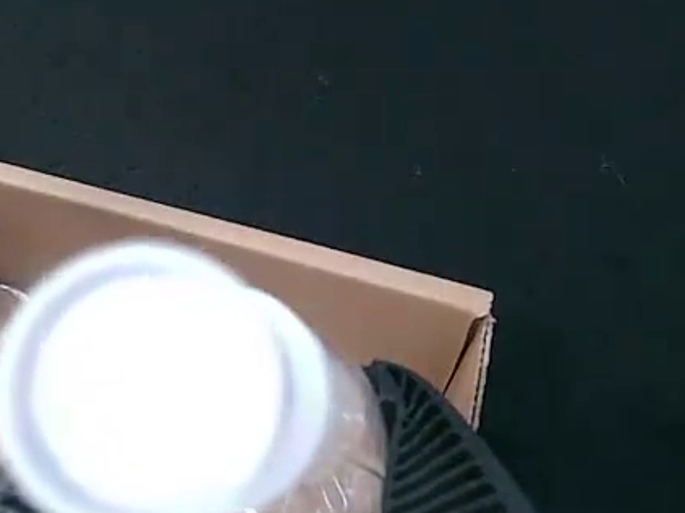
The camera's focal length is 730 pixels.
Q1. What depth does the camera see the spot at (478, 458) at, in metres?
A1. Around 0.104 metres.

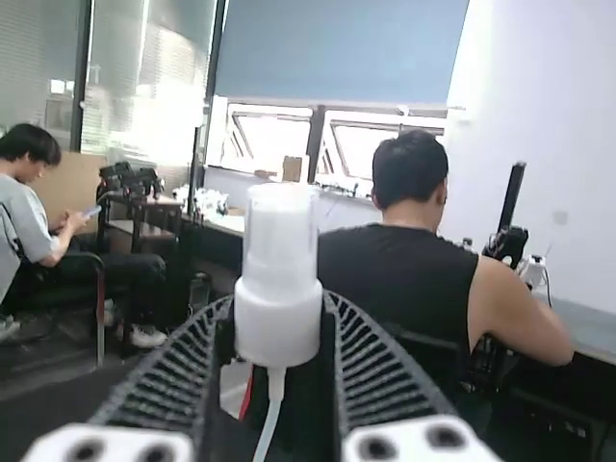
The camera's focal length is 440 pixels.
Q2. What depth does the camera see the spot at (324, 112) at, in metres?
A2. Around 2.600 metres.

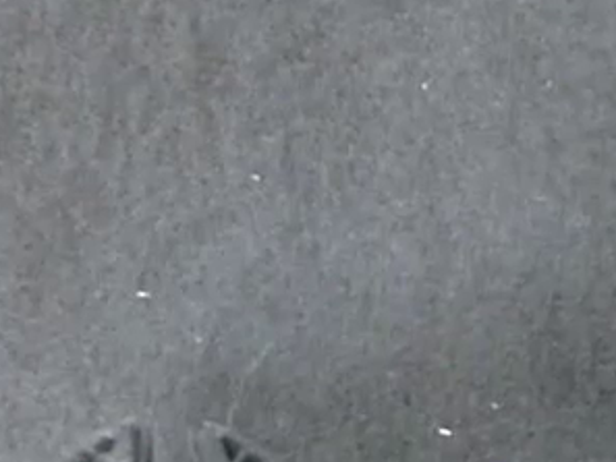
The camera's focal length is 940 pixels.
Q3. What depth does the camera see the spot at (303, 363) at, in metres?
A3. Around 0.147 metres.

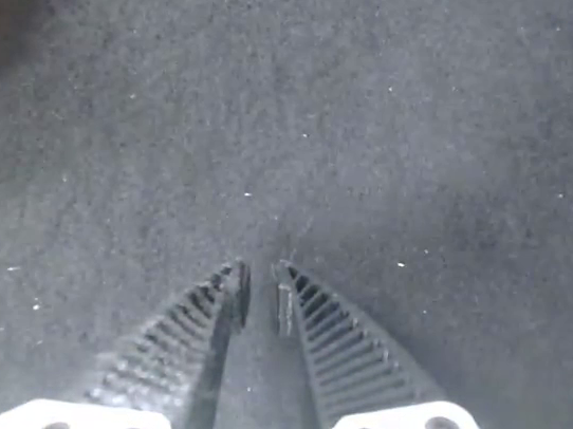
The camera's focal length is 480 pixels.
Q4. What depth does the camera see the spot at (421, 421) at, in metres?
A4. Around 0.078 metres.

